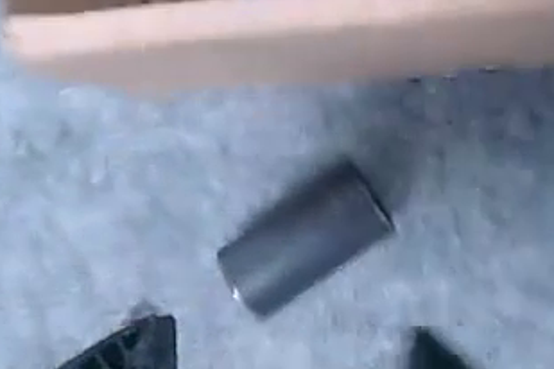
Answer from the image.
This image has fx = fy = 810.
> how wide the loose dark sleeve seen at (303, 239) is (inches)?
0.7 in
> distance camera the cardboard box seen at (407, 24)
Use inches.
4.3 in
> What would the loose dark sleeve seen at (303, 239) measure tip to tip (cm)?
3.5 cm
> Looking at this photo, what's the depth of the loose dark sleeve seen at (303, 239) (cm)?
16.1 cm
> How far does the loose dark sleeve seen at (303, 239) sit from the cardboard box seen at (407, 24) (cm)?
6.1 cm
